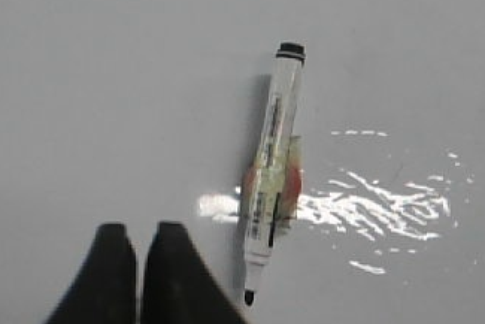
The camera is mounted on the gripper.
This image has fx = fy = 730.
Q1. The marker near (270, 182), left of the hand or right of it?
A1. Right, I think.

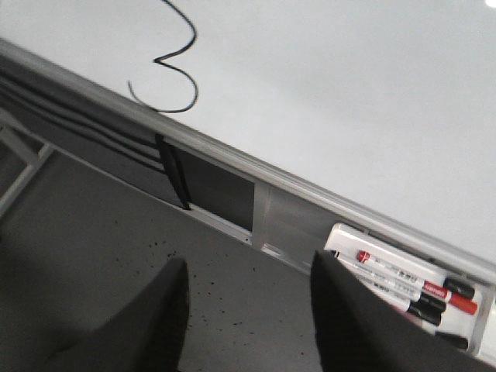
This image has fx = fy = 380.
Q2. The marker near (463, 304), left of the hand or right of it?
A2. Right, I think.

